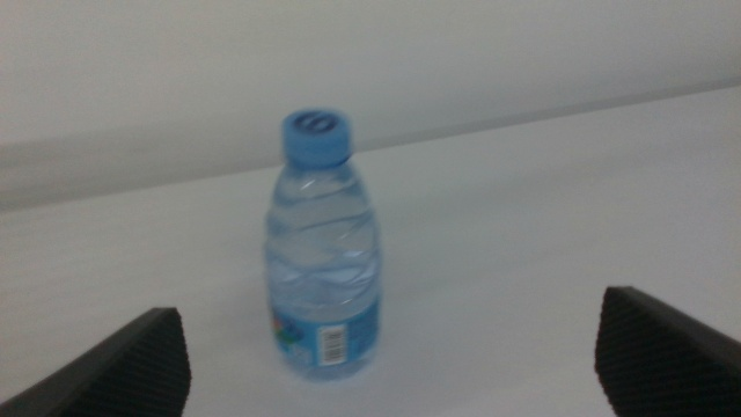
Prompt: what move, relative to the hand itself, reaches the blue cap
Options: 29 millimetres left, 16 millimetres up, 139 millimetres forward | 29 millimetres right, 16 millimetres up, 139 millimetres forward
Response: 29 millimetres left, 16 millimetres up, 139 millimetres forward

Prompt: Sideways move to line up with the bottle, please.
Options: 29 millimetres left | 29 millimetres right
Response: 29 millimetres left

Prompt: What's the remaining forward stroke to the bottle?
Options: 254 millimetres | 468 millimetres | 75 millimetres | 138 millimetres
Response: 138 millimetres

